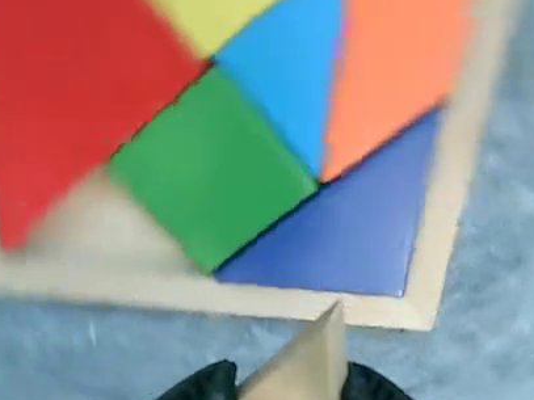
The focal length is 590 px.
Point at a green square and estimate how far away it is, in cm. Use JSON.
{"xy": [207, 167], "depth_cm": 13.4}
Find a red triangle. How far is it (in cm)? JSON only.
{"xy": [79, 62], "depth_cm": 12.5}
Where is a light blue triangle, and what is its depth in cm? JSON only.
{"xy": [280, 59], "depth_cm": 12.4}
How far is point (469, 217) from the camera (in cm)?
14.9
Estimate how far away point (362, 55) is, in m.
0.123
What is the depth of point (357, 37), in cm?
12.2
